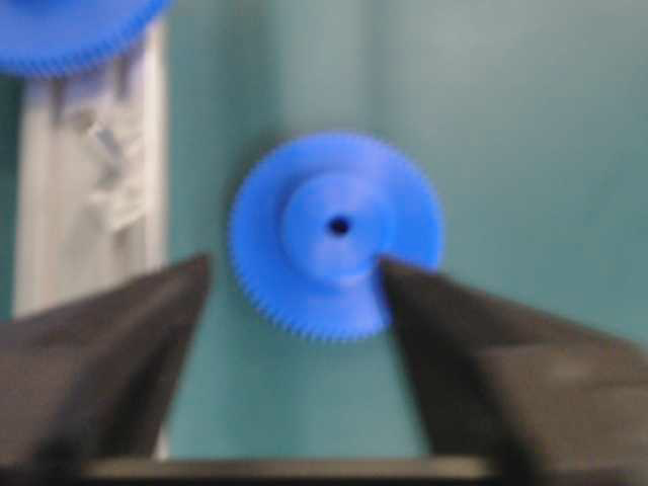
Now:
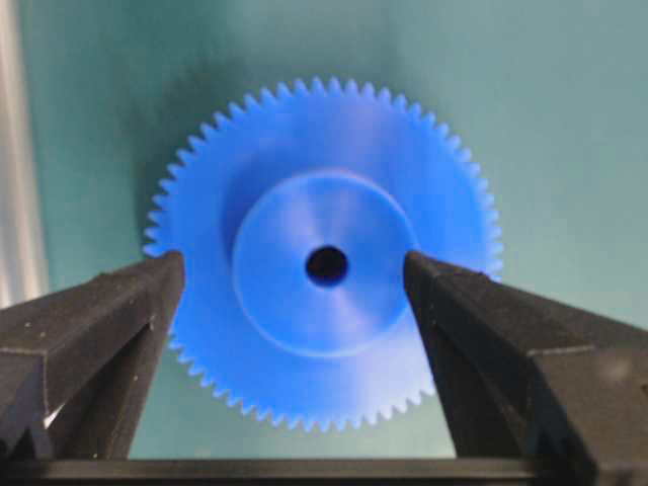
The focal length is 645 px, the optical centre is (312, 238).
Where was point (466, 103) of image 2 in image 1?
[425, 160]
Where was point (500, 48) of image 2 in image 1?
[443, 132]
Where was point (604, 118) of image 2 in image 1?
[506, 168]
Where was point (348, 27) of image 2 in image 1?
[357, 122]
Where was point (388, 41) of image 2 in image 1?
[380, 129]
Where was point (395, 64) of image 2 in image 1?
[384, 140]
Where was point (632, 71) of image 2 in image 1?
[520, 144]
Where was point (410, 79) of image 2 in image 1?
[393, 147]
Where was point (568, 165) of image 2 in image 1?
[487, 192]
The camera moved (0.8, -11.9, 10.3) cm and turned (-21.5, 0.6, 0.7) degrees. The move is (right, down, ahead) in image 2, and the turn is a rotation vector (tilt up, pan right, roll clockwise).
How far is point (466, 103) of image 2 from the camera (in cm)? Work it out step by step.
Match in image 1: (425, 160)
Lens distortion: small
Corrected for the turn = (425, 160) rotated by (21.5, -0.6, -0.7) degrees = (429, -112)
Shift in y = -112 - 103 = -215 px
Pixels from centre = -112 - 238 = -350 px
Depth = (focal length * move down - pixels from centre * move ahead) / shift = (645 * (-11.9) - (-350) * 10.3) / (-215) = (-7675.5 - (-3605)) / (-215) = -4070.5 / (-215) = 18.9 cm
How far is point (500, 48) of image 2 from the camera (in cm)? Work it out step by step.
Match in image 1: (443, 132)
Lens distortion: small
Corrected for the turn = (443, 132) rotated by (21.5, -0.6, -0.7) degrees = (452, -148)
Shift in y = -148 - 48 = -196 px
Pixels from centre = -148 - 238 = -386 px
Depth = (focal length * move down - pixels from centre * move ahead) / shift = (645 * (-11.9) - (-386) * 10.3) / (-196) = (-7675.5 - (-3975.8)) / (-196) = -3699.7 / (-196) = 18.9 cm
